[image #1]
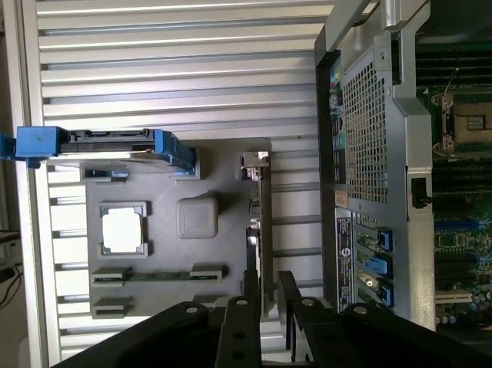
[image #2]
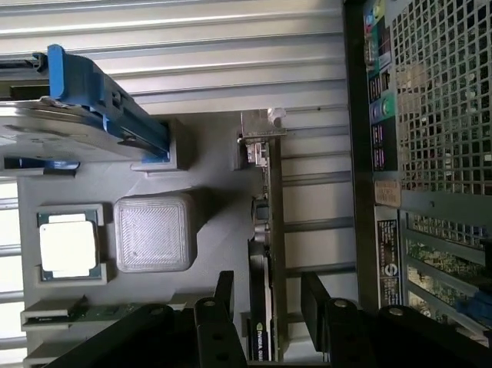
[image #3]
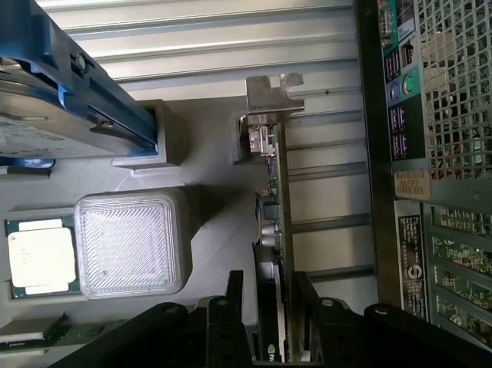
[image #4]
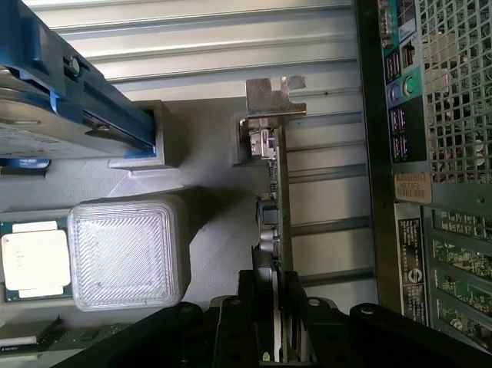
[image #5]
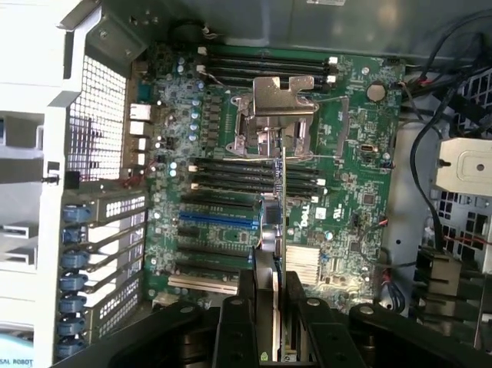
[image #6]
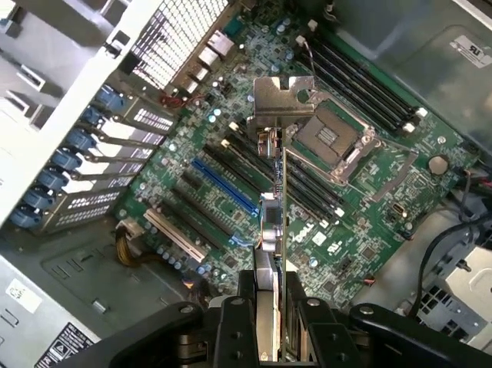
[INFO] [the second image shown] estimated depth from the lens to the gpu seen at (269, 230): 6.9 in.
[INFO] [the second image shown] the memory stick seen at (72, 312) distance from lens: 9.2 in.
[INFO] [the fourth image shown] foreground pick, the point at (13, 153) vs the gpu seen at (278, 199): The gpu seen at (278, 199).
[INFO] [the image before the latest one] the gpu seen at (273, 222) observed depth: 5.7 in.
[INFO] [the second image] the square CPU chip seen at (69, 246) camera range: 9.2 in.
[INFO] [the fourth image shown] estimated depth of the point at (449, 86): 5.8 in.
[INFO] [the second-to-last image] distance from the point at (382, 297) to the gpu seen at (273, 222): 11.3 in.
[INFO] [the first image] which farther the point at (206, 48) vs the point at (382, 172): The point at (206, 48).
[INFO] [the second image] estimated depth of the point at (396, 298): 9.5 in.
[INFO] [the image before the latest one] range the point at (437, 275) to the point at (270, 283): 8.7 in.
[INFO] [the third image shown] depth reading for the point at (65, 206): 8.5 in.
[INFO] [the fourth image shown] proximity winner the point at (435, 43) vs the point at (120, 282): The point at (120, 282).
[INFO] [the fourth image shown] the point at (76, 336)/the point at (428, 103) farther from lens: The point at (76, 336).
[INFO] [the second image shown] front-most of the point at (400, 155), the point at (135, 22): The point at (400, 155).
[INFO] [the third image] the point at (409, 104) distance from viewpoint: 7.2 in.
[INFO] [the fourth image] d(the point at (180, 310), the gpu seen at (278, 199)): 2.6 in.
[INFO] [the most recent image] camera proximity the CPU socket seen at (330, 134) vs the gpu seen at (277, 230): The gpu.
